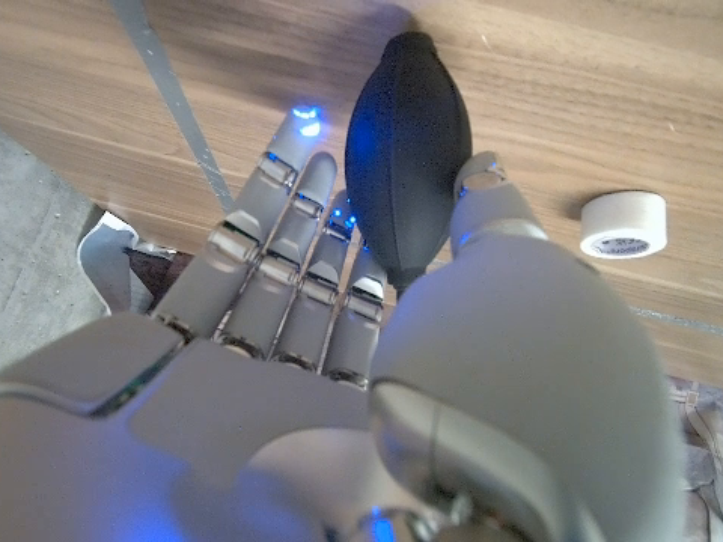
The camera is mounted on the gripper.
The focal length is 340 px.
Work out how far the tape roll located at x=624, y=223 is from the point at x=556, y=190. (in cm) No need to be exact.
Looks like 4 centimeters.
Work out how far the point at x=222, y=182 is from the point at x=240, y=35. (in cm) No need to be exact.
Looks like 16 centimeters.
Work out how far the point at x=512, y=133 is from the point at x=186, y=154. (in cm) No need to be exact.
Looks like 25 centimeters.
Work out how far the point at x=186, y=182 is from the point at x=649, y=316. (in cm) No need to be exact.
Looks like 52 centimeters.
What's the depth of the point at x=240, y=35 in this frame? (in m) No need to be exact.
The camera is 0.16 meters from the point at x=240, y=35.
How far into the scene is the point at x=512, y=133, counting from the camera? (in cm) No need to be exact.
About 19 centimeters from the camera.
